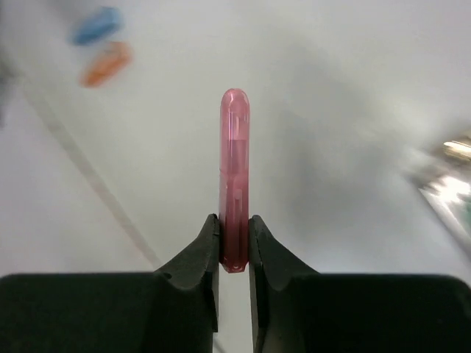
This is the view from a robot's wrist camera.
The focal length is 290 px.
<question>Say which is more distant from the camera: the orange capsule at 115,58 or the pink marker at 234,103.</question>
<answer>orange capsule</answer>
